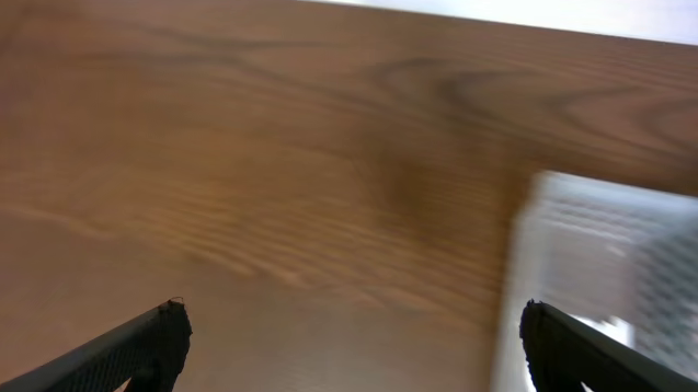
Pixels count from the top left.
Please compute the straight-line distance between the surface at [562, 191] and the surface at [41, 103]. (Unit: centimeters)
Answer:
About 62.3 centimeters
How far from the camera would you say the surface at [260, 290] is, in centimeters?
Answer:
About 34.9 centimeters
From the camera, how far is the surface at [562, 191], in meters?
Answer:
About 0.350 meters
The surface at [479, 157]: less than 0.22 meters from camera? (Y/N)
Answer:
N
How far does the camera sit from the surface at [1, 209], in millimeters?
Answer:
About 406 millimeters
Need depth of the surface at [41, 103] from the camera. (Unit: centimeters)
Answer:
About 45.1 centimeters
